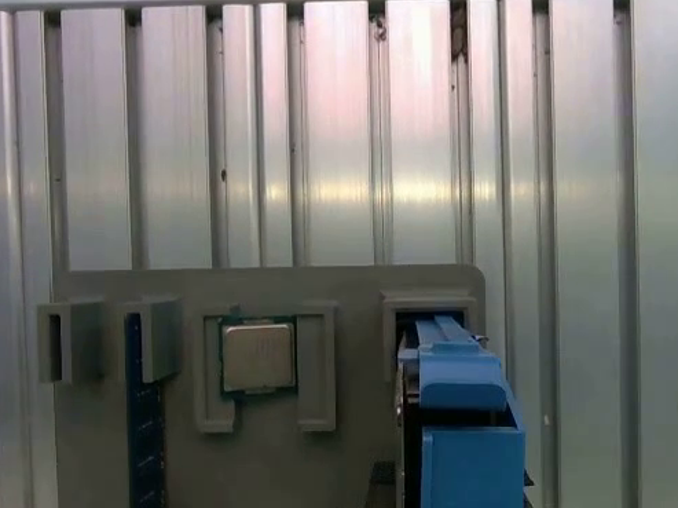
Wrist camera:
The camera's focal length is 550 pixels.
Q: Any idea how wide the small square silver chip seen at (257, 348) is? [centimetres] Format: JSON
A: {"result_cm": 3.1}
